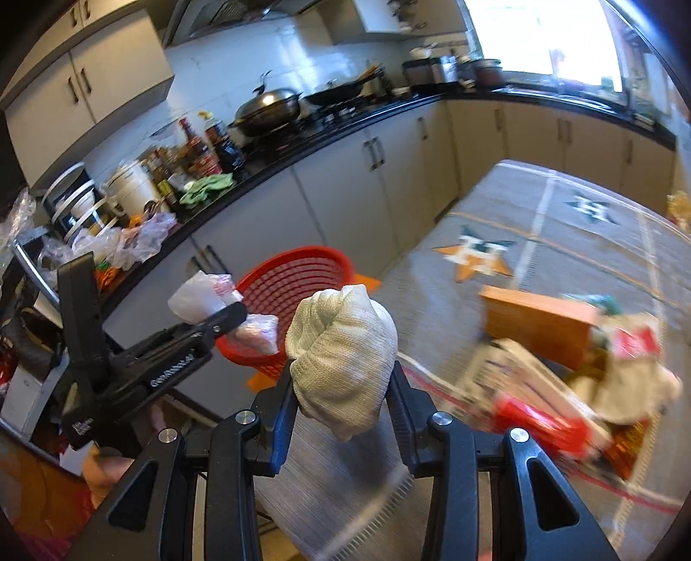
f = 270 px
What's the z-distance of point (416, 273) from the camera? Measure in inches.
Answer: 11.5 in
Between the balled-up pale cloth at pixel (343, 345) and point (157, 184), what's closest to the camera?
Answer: the balled-up pale cloth at pixel (343, 345)
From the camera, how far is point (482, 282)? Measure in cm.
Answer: 25.7 cm
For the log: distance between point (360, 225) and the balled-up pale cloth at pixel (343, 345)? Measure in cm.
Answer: 105.9 cm
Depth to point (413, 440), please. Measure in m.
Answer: 0.069 m
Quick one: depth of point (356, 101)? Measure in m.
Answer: 1.069 m
